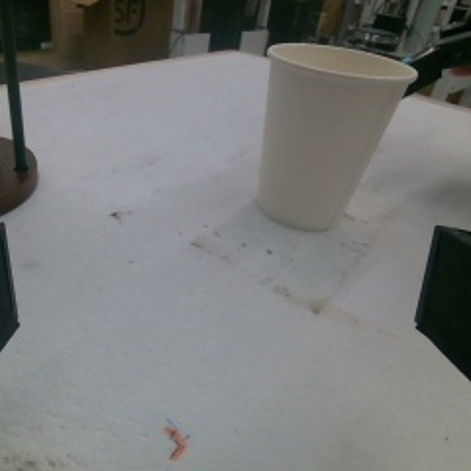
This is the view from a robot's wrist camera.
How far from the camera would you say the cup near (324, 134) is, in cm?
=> 21.3 cm
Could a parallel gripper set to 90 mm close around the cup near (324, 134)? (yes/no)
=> yes
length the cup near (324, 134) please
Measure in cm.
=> 10.7 cm
